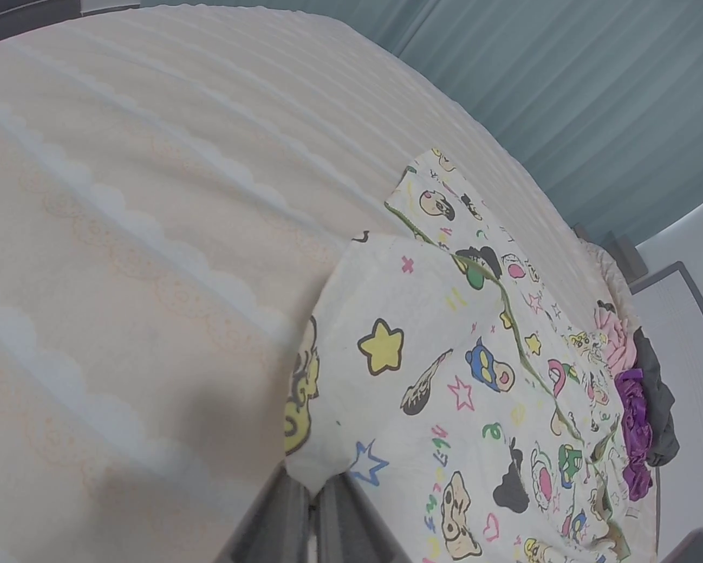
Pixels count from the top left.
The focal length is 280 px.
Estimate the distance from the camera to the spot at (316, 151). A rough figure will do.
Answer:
24 centimeters
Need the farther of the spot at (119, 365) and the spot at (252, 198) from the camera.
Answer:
the spot at (252, 198)
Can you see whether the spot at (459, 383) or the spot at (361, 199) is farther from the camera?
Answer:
the spot at (361, 199)
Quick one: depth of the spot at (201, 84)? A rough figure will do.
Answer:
21 centimeters
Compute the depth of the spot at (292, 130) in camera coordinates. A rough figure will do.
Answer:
24 centimeters
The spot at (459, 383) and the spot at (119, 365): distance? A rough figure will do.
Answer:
19 centimeters
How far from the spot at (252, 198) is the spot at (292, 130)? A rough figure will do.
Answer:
11 centimeters
